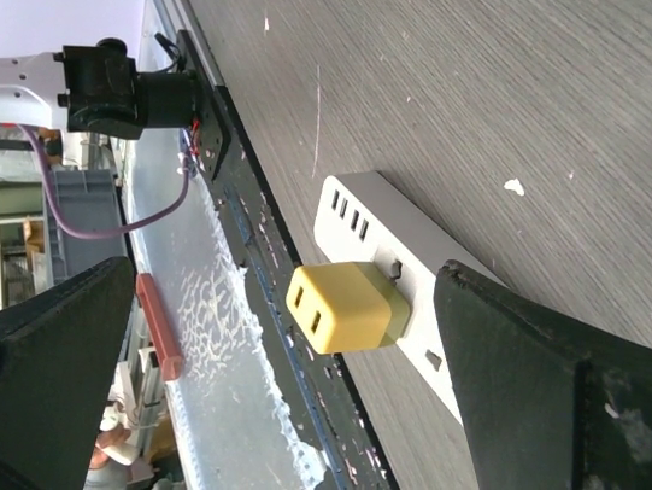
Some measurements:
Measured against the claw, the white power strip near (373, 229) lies right.
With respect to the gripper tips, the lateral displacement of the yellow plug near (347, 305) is 2.9cm to the right.
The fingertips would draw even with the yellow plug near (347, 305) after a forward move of 3.3cm.
